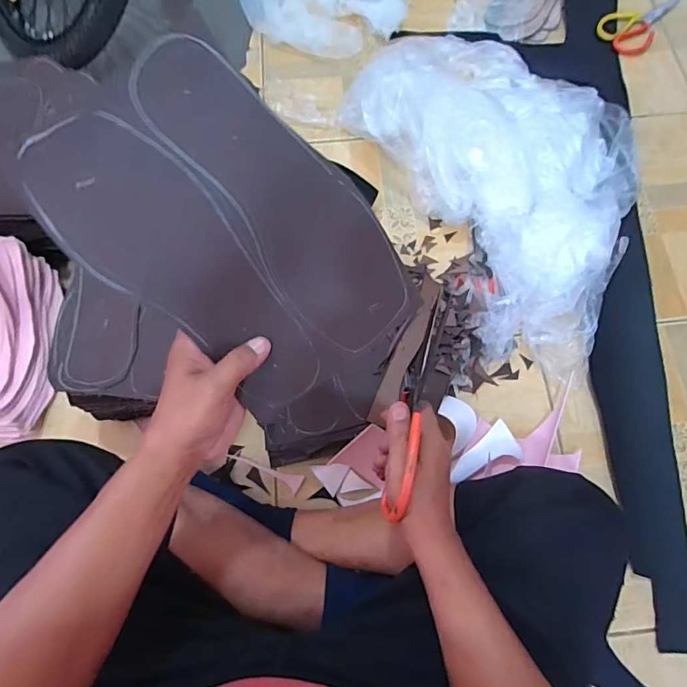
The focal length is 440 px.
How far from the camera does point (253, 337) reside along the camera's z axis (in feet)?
1.194

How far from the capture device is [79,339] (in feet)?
1.790

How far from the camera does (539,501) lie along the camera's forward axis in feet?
1.421

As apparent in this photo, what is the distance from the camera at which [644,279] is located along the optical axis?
2.145ft

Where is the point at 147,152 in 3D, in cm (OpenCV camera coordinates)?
(-13.9, -13.6, 32.1)

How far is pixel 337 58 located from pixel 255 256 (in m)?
0.720

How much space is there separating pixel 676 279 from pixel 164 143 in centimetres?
74.3

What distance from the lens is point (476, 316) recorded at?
63.9 cm

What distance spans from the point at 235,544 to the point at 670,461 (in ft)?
1.852

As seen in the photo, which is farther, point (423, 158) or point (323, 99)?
point (323, 99)

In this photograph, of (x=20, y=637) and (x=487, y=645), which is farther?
(x=487, y=645)

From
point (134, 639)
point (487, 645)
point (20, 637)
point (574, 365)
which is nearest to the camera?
point (20, 637)

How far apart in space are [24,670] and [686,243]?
0.939 meters

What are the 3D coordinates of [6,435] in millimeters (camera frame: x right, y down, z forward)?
(-435, 119, 589)

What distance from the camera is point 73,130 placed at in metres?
0.313

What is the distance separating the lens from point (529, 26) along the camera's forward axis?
0.855 metres

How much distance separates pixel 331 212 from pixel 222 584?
0.380 meters

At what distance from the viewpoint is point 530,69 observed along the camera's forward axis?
811 millimetres

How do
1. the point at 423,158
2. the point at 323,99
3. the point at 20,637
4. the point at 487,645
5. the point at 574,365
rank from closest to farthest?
the point at 20,637, the point at 487,645, the point at 574,365, the point at 423,158, the point at 323,99

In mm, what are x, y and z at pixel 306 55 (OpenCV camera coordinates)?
(-71, -571, 881)

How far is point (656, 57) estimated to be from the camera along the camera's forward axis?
829 mm

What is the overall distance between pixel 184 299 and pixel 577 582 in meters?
0.441

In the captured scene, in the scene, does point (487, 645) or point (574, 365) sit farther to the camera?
point (574, 365)
